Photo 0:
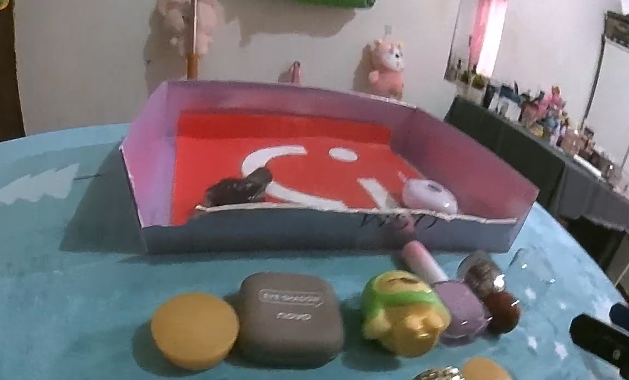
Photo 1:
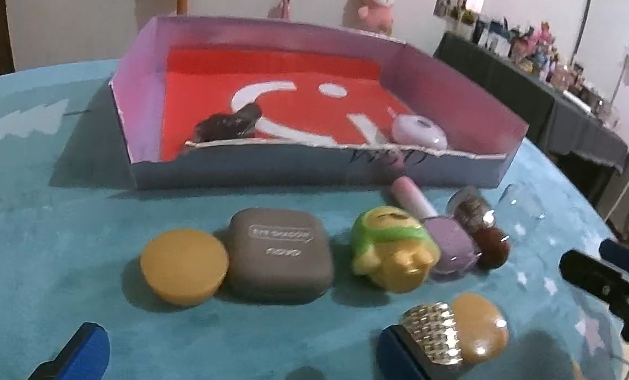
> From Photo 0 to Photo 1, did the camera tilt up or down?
down
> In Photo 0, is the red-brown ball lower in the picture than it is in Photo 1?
yes
